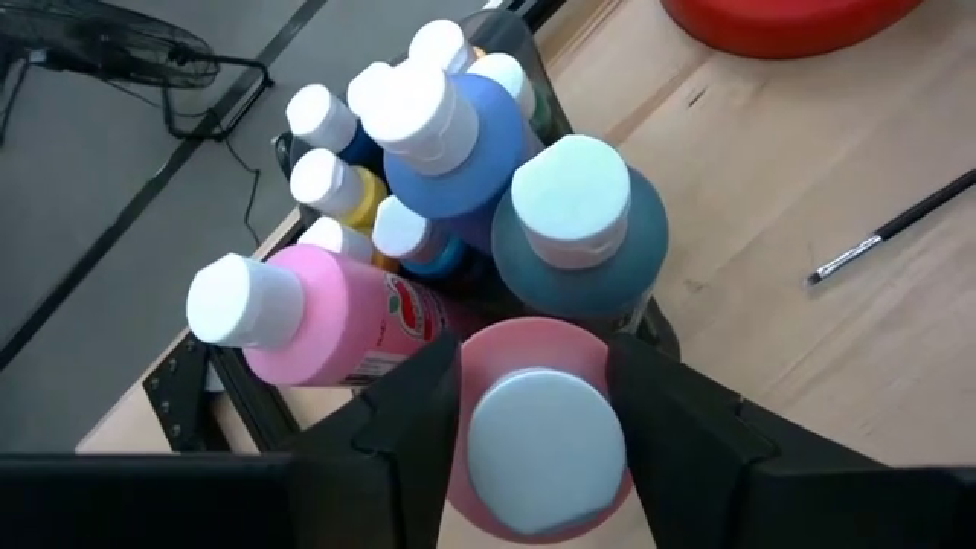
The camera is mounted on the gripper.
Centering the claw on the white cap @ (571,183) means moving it 0.9 cm to the right and 3.6 cm up.
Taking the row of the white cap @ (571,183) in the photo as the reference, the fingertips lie below it.
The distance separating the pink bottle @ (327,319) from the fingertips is 8.4 cm.
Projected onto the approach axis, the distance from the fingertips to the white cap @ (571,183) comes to 2.2 cm.
